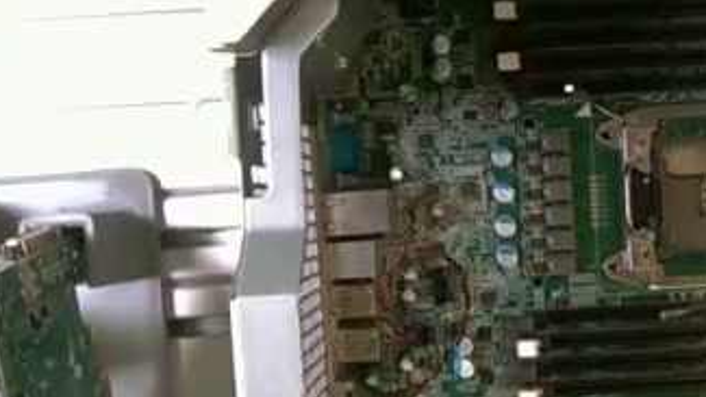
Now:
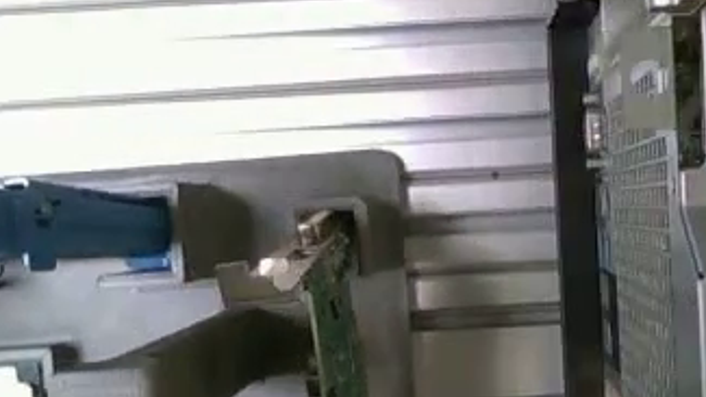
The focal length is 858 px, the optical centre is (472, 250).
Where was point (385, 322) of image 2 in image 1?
[136, 329]
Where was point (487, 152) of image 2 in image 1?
hidden
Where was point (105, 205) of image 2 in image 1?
out of view
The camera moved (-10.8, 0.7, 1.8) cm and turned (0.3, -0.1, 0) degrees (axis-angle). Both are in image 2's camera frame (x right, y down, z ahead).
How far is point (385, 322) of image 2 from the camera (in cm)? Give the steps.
Same point in image 1: (136, 329)
Lens distortion: small
Without the rotation = (136, 329) rotated by (-0.3, 0.1, 0) degrees = (138, 333)
Parallax in x = 138 - 385 = -247 px
Pixels from centre = 138 - 472 = -334 px
Depth = (focal length * move right - pixels from centre * move ahead) / parallax = (858 * (-10.8) - (-334) * 1.8) / (-247) = (-9266.4 - (-601.2)) / (-247) = -8665.2 / (-247) = 35.1 cm
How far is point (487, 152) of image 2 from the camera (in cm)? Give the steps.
Same point in image 1: hidden, so can't triangulate
Estimated depth: about 36.1 cm
